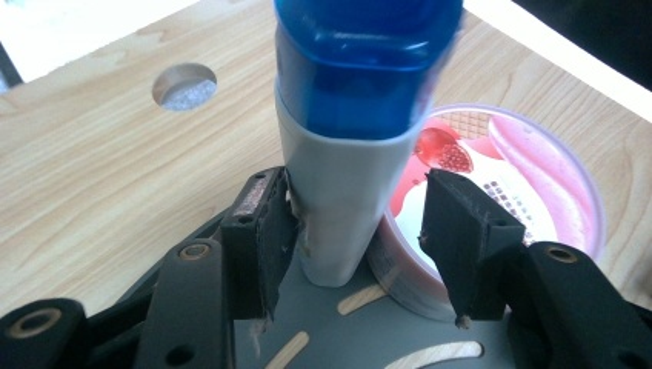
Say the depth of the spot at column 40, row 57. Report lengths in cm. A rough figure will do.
Approx. 108 centimeters.
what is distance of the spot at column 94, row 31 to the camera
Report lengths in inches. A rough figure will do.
Approx. 45 inches.
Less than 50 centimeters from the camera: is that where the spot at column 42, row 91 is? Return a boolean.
True
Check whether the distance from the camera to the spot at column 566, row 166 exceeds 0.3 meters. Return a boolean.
False
